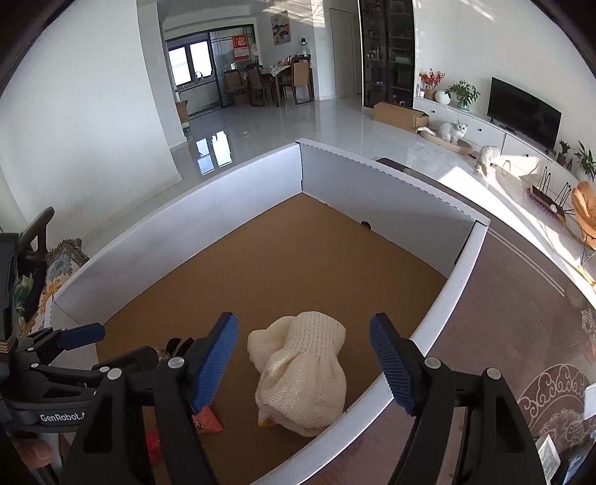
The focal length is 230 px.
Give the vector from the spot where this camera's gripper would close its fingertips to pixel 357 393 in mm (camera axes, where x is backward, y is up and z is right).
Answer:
(-49, -89, 50)

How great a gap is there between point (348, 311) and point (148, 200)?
1.96 metres

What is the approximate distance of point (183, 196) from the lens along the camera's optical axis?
10.16 inches

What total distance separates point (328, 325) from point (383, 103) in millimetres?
2937

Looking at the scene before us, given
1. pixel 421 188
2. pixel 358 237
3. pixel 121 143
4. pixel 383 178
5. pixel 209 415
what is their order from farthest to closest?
pixel 121 143 → pixel 358 237 → pixel 383 178 → pixel 421 188 → pixel 209 415

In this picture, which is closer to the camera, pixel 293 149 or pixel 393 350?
pixel 393 350

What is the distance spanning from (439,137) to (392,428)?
2678 millimetres

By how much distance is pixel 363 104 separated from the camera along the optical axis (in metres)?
2.76

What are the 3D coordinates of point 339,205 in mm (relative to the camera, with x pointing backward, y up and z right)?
(-338, 77, 58)

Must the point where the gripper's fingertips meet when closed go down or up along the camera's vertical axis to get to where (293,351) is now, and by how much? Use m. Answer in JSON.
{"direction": "down", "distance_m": 0.028}

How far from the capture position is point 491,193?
1.28m

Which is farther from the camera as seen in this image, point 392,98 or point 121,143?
point 392,98

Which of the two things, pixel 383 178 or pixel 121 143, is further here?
pixel 121 143

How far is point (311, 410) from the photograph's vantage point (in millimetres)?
112

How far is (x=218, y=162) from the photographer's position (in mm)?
1953

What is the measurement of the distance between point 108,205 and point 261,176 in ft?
5.88

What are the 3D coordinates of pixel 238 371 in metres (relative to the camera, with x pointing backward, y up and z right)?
(-0.201, -0.114, -0.062)

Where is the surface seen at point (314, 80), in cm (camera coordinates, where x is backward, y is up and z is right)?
(-327.4, 319.0, 22.8)

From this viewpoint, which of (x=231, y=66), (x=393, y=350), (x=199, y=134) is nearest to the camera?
(x=393, y=350)

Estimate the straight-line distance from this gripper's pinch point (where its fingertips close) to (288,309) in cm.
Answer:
11.9

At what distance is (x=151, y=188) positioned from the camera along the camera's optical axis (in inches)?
60.61

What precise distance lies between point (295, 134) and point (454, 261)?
2441 mm

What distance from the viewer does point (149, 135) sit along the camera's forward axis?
4.216 ft

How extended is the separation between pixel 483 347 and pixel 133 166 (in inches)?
80.59

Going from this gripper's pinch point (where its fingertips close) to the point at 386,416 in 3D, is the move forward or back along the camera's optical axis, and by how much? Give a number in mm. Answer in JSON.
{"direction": "forward", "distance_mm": 31}

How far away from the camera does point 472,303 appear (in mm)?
222

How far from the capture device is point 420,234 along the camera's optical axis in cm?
25.0
